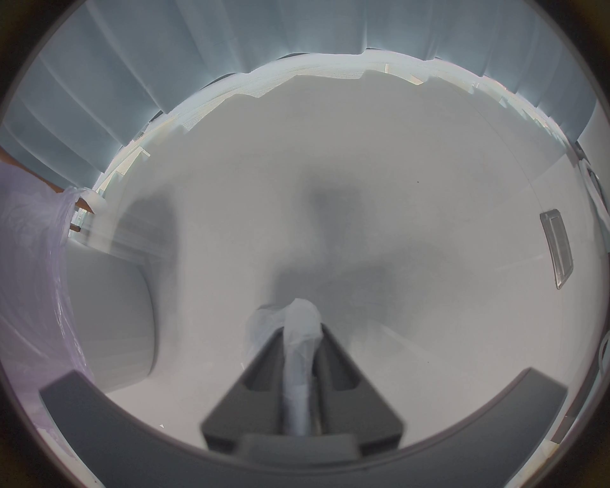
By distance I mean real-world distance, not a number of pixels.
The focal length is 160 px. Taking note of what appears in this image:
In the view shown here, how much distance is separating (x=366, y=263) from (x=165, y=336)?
24.1 cm

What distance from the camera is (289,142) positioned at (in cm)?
18.9

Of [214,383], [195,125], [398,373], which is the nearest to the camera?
[398,373]

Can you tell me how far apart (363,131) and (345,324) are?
217 mm

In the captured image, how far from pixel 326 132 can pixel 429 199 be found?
14.5 centimetres

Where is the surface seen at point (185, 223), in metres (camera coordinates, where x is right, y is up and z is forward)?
(-0.153, 0.027, 0.184)

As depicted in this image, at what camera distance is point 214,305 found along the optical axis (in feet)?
0.480

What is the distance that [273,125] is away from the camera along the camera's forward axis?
207mm

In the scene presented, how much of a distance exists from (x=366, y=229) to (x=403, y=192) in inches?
2.31

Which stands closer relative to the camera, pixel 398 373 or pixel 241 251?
pixel 398 373

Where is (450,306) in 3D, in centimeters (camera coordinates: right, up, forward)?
(12.8, -5.4, 10.8)

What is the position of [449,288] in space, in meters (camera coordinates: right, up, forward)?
(0.129, -0.039, 0.112)

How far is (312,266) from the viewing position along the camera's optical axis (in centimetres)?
14.1

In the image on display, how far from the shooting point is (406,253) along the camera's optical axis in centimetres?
12.9

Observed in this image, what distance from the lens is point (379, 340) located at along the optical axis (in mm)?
114

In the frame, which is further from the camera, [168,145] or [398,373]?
[168,145]

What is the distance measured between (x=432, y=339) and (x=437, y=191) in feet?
0.469

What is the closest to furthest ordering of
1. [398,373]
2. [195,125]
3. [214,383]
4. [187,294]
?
[398,373]
[214,383]
[187,294]
[195,125]

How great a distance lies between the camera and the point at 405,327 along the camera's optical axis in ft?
0.368

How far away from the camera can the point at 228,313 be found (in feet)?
0.465

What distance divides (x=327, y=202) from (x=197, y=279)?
15.9 centimetres

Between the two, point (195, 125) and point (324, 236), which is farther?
point (195, 125)

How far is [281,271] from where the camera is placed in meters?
0.144
